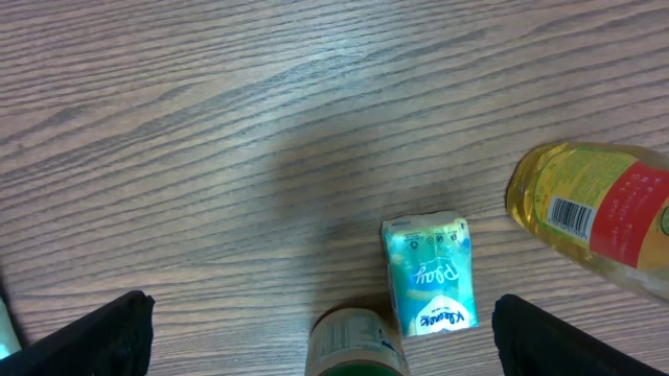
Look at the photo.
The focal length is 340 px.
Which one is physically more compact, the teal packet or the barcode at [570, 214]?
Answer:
barcode
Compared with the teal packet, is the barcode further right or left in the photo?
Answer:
right
